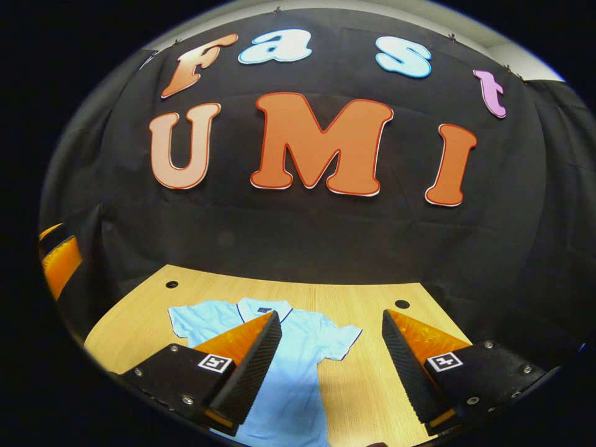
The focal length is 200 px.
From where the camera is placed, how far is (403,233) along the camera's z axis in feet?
1.82

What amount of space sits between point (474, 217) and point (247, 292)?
84.7 centimetres

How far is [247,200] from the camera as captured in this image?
553mm

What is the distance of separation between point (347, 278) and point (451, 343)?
0.61 meters

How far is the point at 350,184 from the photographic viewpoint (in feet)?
1.66

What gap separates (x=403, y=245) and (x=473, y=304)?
0.48 metres

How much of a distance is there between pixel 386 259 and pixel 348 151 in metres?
0.41

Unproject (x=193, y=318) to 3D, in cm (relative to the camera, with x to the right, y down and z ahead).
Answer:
(-30.3, 28.9, 43.6)

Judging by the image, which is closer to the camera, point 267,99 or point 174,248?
point 267,99

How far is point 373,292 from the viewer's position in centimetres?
61.2

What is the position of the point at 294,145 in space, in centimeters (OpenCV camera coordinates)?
(-1.5, -22.6, 47.6)

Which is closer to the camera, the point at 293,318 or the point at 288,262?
the point at 293,318

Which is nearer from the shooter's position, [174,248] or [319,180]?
[319,180]

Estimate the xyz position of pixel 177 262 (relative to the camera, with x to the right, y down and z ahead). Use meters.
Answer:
(-0.503, 0.171, 0.694)

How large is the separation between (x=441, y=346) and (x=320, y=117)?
0.54 meters

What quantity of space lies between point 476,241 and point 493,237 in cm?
8.1

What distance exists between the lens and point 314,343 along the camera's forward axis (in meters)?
0.39

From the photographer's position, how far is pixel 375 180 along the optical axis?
497mm

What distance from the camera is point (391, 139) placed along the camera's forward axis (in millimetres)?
448

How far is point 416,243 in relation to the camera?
0.56 meters

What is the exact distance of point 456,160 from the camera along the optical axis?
436 millimetres
